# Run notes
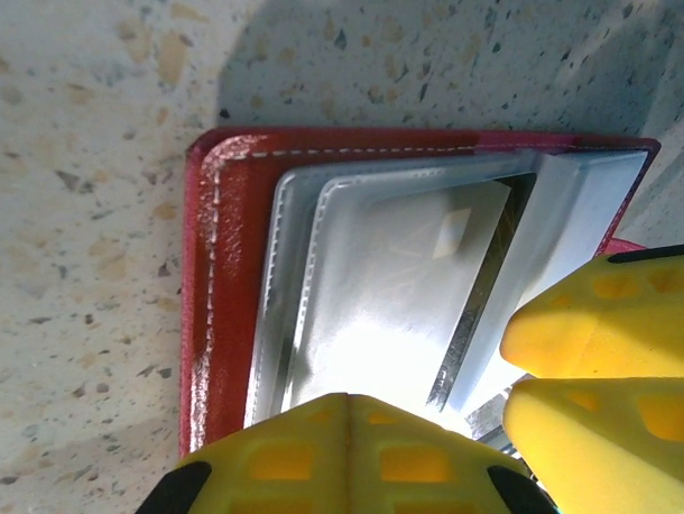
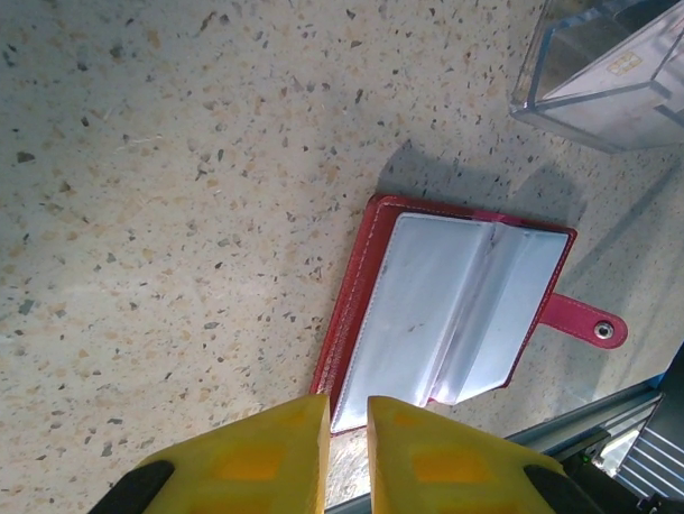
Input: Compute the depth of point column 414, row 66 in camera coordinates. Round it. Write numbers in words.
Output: five inches
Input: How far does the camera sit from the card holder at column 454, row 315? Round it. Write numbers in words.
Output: eight inches
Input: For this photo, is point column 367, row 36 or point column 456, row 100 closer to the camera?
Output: point column 367, row 36
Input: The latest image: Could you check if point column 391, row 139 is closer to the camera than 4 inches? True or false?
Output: false
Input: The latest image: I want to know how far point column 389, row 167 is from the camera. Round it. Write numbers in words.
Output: six inches
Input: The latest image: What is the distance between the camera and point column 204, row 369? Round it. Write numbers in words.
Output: five inches
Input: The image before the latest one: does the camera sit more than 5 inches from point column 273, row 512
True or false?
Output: false
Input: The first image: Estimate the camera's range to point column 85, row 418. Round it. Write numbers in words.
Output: three inches
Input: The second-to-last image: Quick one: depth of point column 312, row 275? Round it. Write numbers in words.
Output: three inches
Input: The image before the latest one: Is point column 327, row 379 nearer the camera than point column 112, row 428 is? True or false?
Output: false
